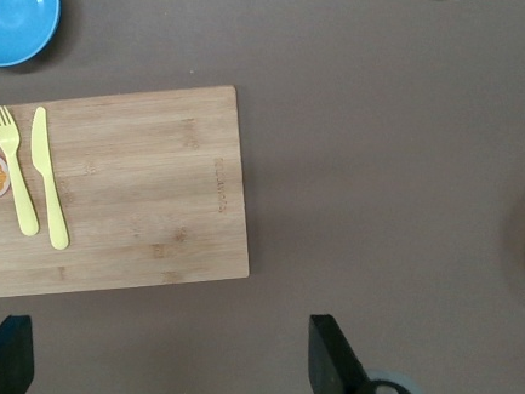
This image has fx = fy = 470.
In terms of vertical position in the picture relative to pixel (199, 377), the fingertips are further up.
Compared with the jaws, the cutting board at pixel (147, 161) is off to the left.
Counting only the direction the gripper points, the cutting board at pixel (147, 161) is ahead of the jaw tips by 397 millimeters.
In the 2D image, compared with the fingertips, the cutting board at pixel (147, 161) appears higher.
